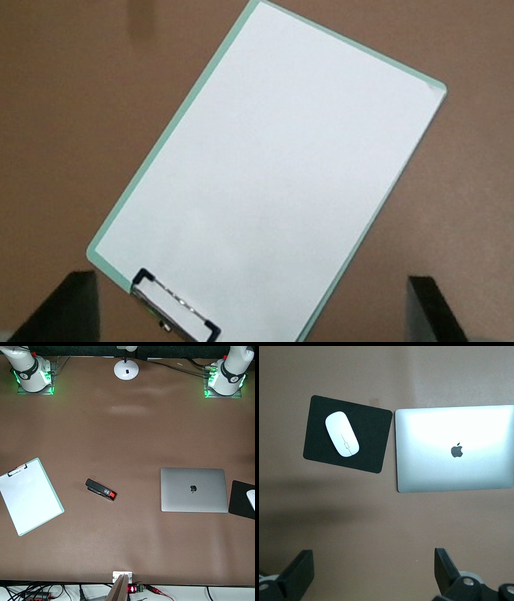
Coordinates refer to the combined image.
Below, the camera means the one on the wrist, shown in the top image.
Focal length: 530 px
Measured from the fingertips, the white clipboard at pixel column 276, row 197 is 30.7 centimetres away.
